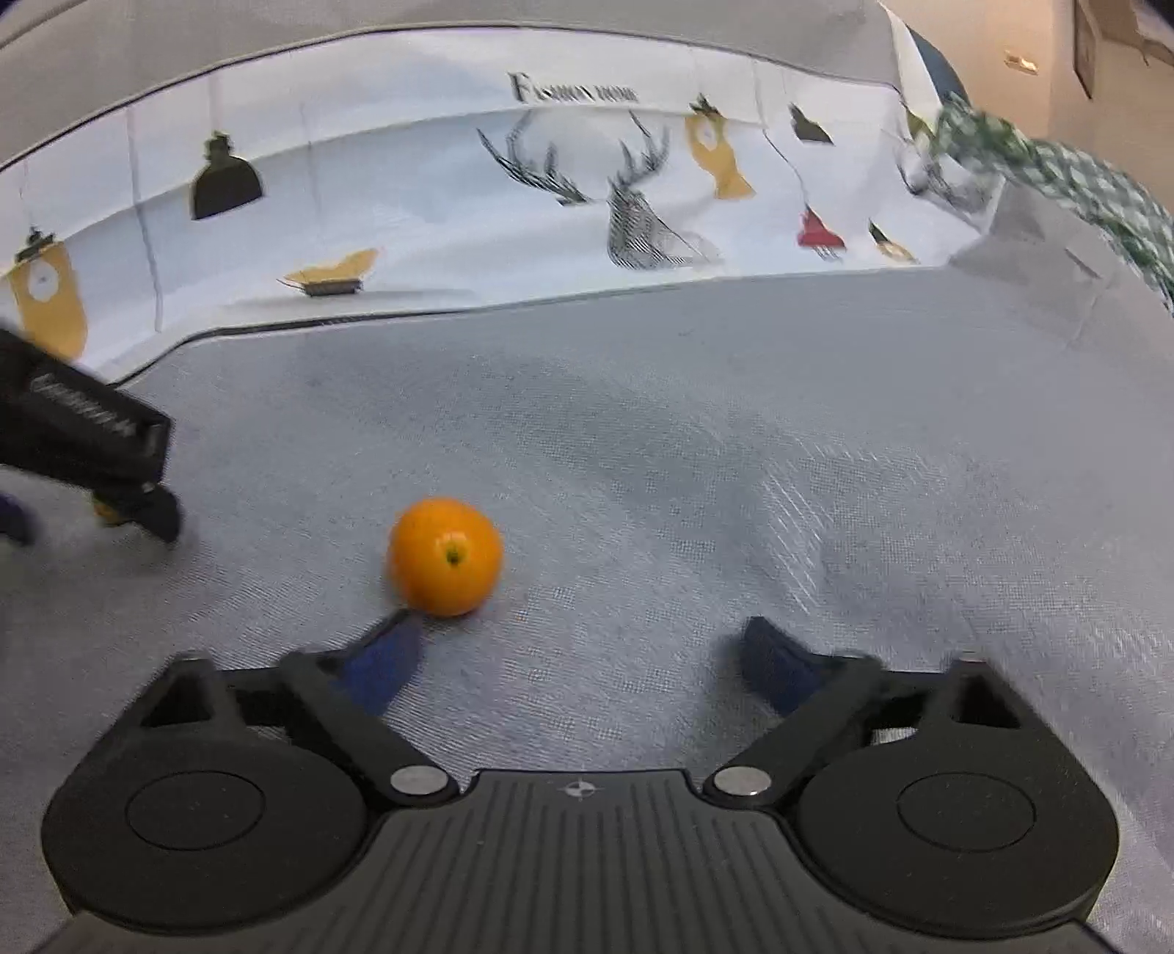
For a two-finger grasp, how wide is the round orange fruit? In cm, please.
3.1

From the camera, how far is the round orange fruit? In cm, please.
13.8

